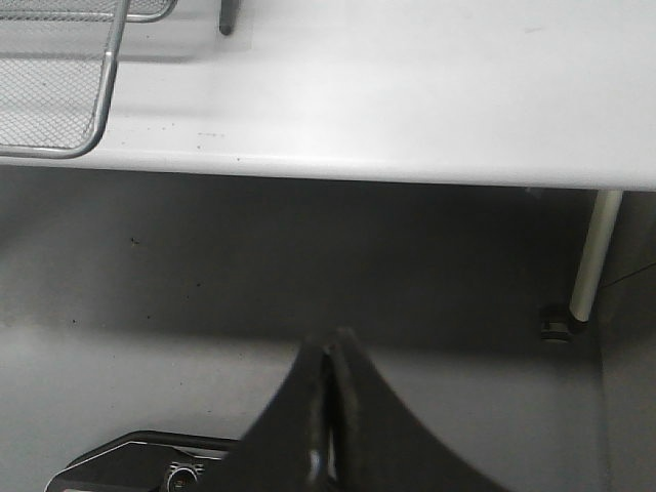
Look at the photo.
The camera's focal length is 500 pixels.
What's the distance from my viewpoint to the spot at (69,435)? Round it.
~100cm.
Can you see whether the grey floor at pixel (155,297) or the spot at (435,72) is farther from the camera?
The grey floor at pixel (155,297).
Depth to the spot at (116,343), please. Round it.
~106cm.
Find the depth of the spot at (63,423). Round it.
~101cm.
I'd like the distance from the camera to the spot at (227,278). Round it.
~109cm.
i need the depth for the spot at (587,433)
Round it.
~94cm.
Estimate, in the real 3D scene, the distance from the grey floor at pixel (155,297) to the spot at (63,423). Round it.
~30cm.
